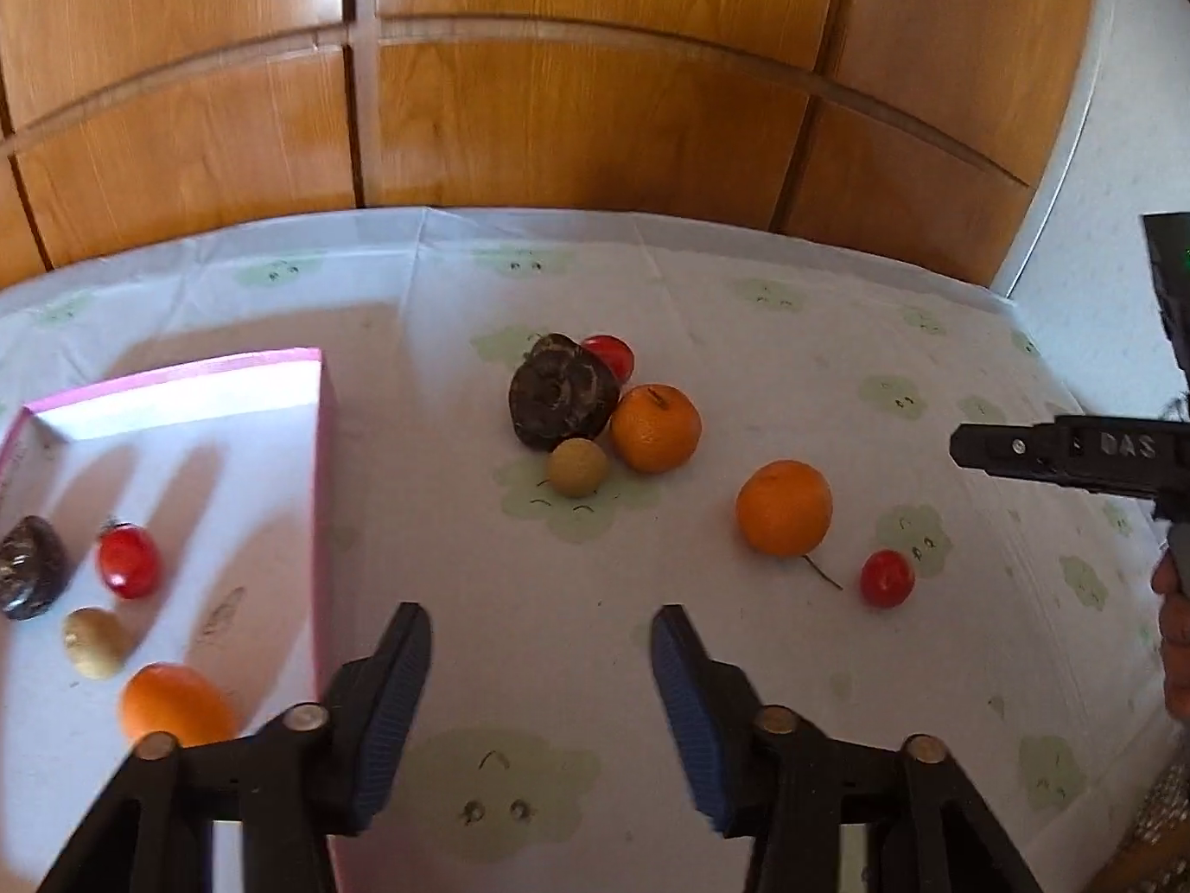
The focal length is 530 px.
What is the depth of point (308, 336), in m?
0.274
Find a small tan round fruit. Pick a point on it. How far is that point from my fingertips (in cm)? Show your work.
Where the fingertips would meet: pixel (537, 612), depth ≈ 13.1 cm
Small tan round fruit: pixel (578, 467), depth ≈ 21.5 cm
Forward = object depth - fingertip depth = 21.5 - 13.1 = 8.4 cm
Right of the fingertips ≈ 1.6 cm
Down from the fingertips ≈ -3.8 cm
Total distance = sqrt(forward^2 + right^2 + down^2) = sqrt(8.4^2 + 1.6^2 + (-3.8)^2) = 9.4 cm
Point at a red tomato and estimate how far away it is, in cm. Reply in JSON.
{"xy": [886, 580], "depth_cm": 18.8}
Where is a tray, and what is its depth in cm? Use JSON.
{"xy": [213, 451], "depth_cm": 21.2}
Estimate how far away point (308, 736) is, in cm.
6.9
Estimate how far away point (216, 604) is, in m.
0.168
